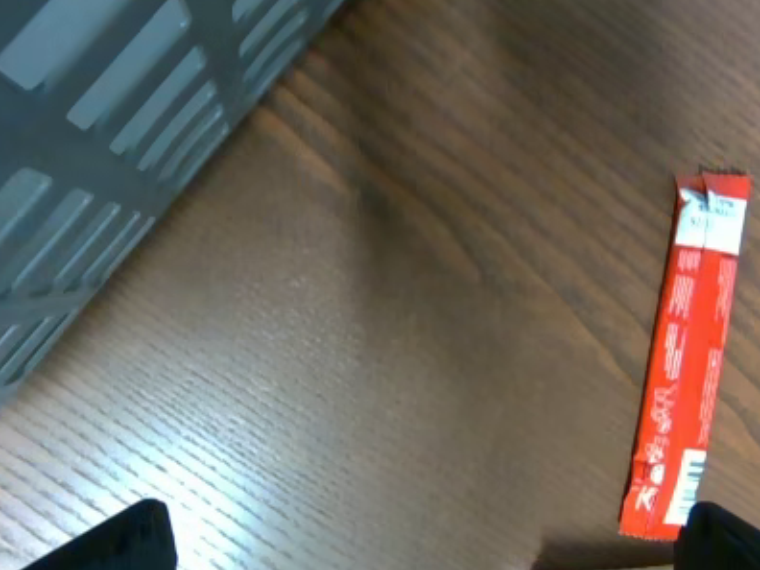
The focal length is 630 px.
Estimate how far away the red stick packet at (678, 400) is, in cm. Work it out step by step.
Real size ~ 15.7 cm
Endpoints: (655, 538), (717, 173)
Size in the image = sqrt((717 - 655)**2 + (538 - 173)**2) = 370 px
Depth = focal length * real size / size in the image = 630 * 15.7 / 370 = 26.7 cm
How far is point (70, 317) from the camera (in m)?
0.218
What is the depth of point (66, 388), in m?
0.234
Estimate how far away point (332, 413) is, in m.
0.248
